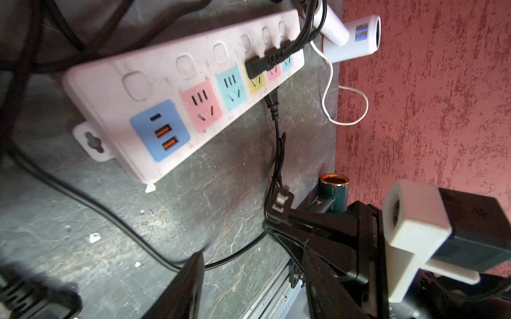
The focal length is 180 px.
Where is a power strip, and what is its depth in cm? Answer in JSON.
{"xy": [157, 97], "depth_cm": 12.9}
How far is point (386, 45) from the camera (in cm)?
53.8
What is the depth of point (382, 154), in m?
0.600
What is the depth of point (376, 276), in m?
0.145
